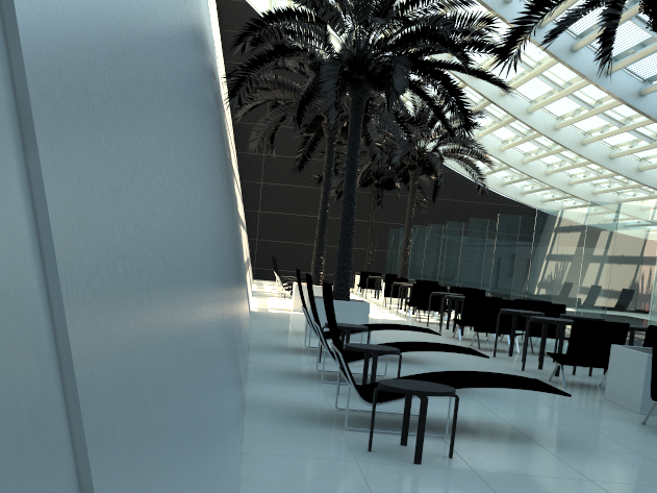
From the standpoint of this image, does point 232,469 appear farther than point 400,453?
No

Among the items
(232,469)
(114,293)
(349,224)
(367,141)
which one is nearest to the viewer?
(114,293)

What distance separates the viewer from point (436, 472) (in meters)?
6.04

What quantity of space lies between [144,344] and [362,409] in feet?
21.1

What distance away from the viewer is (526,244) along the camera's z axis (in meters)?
20.5

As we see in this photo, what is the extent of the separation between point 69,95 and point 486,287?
2235cm

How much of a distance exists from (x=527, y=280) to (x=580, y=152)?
9.54 meters

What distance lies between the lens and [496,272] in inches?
834

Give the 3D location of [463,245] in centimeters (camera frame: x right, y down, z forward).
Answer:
(387, 1, 2656)

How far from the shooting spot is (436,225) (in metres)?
29.7

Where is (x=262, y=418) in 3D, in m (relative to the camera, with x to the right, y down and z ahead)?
(-0.54, 1.42, 7.40)

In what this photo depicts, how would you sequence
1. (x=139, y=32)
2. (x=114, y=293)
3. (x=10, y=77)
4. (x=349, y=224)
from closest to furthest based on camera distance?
1. (x=10, y=77)
2. (x=114, y=293)
3. (x=139, y=32)
4. (x=349, y=224)

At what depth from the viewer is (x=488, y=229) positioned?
78.6 ft

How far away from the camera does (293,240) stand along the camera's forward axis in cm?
4037

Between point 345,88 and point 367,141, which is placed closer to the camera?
point 345,88

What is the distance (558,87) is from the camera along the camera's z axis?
25.3 metres

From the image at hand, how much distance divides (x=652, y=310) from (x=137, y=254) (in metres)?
11.6

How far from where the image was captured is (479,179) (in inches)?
1163

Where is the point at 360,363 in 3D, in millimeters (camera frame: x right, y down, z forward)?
(430, 1552, 12034)

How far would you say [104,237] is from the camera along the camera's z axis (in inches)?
69.0

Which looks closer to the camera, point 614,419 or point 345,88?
point 614,419

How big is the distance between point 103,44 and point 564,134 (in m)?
27.4

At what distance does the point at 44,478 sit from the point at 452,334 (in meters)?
17.9
